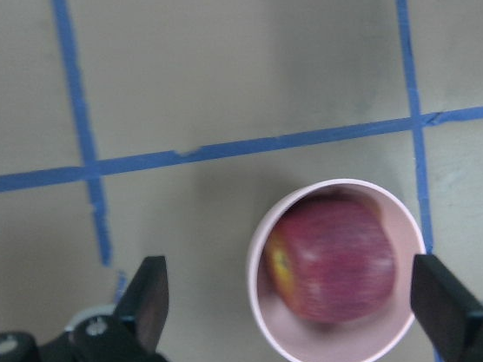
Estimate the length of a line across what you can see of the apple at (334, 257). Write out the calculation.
Real span ≈ 7.5 cm
Endpoints: (275, 287), (384, 233)
Span in the image = sqrt((384 - 275)^2 + (287 - 233)^2) = 122 px
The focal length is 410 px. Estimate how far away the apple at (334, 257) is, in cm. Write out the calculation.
Depth = focal length * real span / span in the image = 410 * 7.5 / 122 = 25.2 cm
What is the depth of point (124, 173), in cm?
26.2
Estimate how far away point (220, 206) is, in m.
0.281
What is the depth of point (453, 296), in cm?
11.4
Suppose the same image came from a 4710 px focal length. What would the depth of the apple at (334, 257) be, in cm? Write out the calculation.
Depth = focal length * real span / span in the image = 4710 * 7.5 / 122 = 289.5 cm
